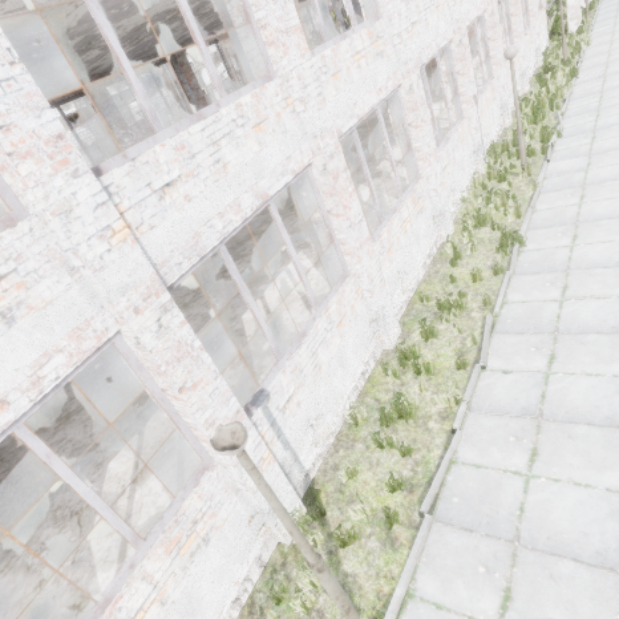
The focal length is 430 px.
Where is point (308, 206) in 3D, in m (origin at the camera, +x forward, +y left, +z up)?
(7.89, 0.06, 1.82)

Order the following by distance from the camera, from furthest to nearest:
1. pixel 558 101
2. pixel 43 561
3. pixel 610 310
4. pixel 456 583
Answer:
pixel 558 101 → pixel 610 310 → pixel 43 561 → pixel 456 583

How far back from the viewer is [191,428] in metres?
5.01

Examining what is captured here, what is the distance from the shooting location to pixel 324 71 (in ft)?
25.1

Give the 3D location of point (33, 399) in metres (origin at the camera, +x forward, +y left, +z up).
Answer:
(3.51, 2.46, -0.80)

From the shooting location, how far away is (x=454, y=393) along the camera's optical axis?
708 cm

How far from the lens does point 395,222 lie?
9818 millimetres

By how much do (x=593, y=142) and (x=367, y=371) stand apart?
35.2ft

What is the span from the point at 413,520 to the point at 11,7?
31.7ft

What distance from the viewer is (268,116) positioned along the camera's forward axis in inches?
251

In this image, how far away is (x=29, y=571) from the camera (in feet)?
18.7

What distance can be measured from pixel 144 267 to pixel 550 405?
6039mm

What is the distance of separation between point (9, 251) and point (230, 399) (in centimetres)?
285

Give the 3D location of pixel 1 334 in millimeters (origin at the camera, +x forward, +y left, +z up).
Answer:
(3345, 2604, -209)

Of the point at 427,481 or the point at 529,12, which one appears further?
the point at 529,12

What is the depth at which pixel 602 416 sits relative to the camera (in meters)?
6.16

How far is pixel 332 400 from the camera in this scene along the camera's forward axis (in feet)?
24.6

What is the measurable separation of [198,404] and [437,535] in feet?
11.6

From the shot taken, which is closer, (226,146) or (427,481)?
(226,146)

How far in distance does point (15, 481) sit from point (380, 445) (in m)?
7.36

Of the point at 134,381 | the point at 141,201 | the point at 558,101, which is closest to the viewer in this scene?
the point at 141,201

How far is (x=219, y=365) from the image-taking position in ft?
28.6

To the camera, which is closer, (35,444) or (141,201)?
(35,444)
